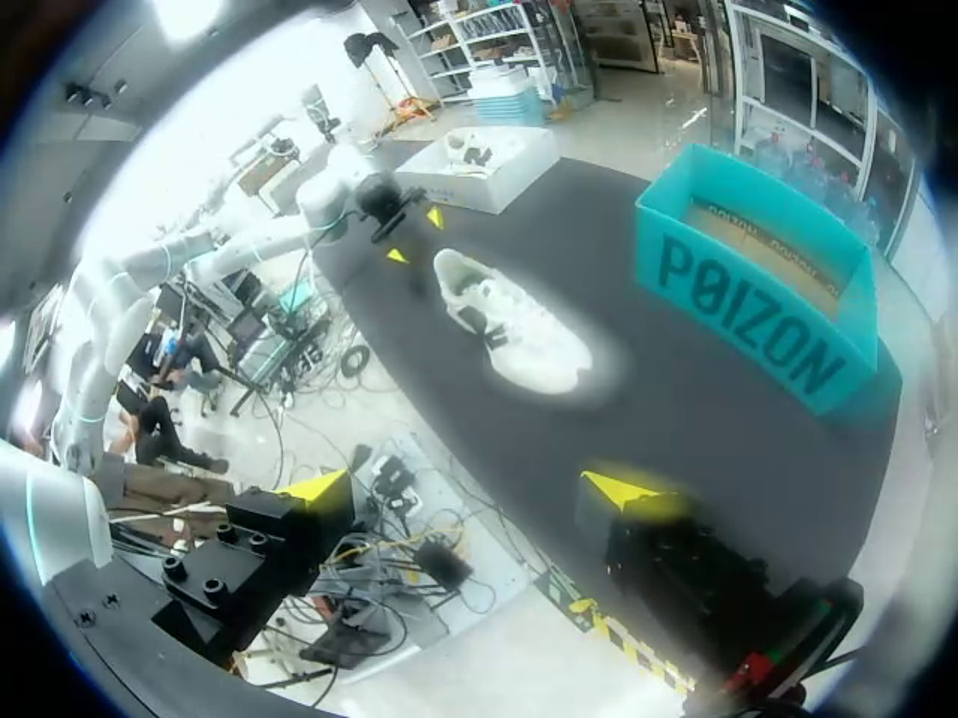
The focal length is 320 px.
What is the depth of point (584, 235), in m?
0.55
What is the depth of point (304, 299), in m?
2.05
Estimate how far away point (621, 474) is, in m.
0.35
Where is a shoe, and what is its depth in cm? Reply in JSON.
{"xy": [517, 320], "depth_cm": 41.7}
